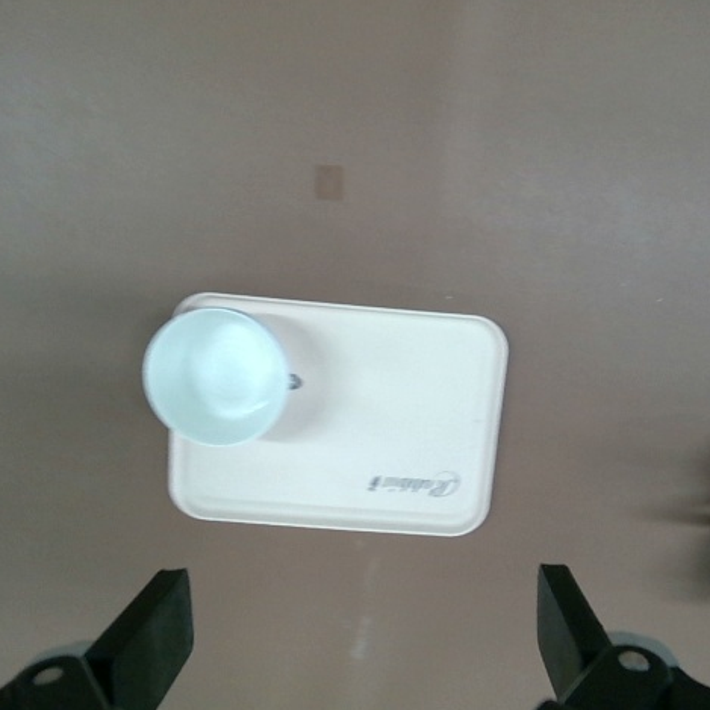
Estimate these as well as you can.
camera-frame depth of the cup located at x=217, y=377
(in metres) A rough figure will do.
0.53 metres
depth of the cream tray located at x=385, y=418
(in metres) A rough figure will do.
0.56 metres
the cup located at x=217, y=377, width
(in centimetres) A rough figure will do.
12 centimetres
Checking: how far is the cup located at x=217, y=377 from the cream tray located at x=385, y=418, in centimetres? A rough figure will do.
16 centimetres
